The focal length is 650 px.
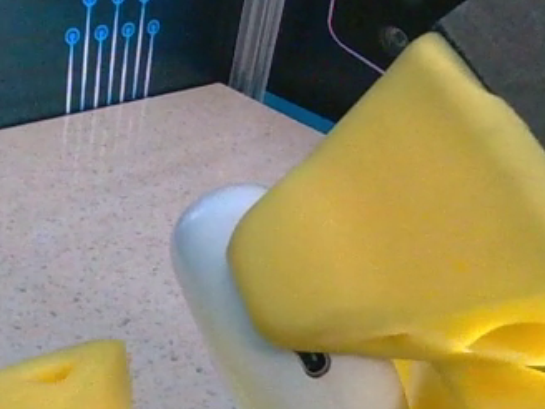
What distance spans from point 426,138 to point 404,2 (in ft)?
0.31

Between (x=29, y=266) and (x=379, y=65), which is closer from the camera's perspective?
(x=379, y=65)

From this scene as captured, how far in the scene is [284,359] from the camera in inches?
3.02

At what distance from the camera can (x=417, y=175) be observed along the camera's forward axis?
71 mm

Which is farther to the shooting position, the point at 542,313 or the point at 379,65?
the point at 379,65

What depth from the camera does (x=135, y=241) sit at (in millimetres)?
513

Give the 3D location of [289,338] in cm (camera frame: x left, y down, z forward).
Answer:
(-0.2, 1.5, 7.4)

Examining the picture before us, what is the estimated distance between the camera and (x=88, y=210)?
536mm

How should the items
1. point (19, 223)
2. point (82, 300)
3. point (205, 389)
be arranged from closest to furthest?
point (205, 389)
point (82, 300)
point (19, 223)

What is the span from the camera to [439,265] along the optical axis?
6.7 cm

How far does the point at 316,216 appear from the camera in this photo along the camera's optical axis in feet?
0.25

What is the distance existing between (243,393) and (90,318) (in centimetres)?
37.2

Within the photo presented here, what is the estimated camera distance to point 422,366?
0.268 ft

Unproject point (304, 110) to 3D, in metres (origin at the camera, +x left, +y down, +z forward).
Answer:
(-0.043, -0.125, 0.856)

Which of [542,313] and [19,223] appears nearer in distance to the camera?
[542,313]

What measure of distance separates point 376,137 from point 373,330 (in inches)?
0.84

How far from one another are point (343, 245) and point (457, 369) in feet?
0.07

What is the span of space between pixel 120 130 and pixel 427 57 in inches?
24.77

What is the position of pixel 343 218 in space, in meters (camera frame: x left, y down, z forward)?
(-0.008, 0.001, 0.073)

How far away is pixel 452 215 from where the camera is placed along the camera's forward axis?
2.68 inches

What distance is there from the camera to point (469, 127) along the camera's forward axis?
7.0cm

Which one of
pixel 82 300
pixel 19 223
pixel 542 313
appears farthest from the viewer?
pixel 19 223
